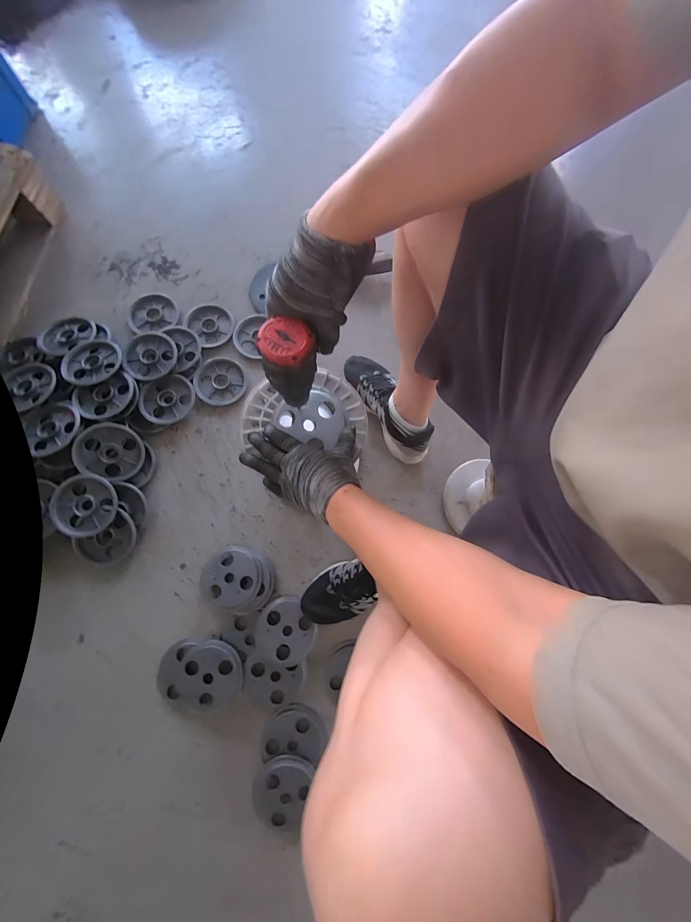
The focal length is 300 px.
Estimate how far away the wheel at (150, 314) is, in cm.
76.2
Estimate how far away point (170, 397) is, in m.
0.690
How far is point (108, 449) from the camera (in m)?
0.642
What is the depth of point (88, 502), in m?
0.605
